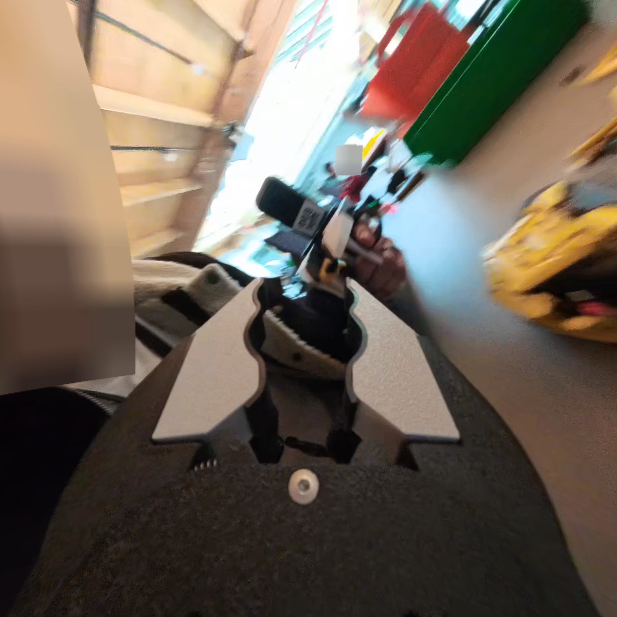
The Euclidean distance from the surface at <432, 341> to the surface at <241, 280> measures 26.2 cm.
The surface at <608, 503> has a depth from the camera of 10.8 cm.
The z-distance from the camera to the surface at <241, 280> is 37.7 cm.
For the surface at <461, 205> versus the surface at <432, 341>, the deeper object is the surface at <461, 205>.
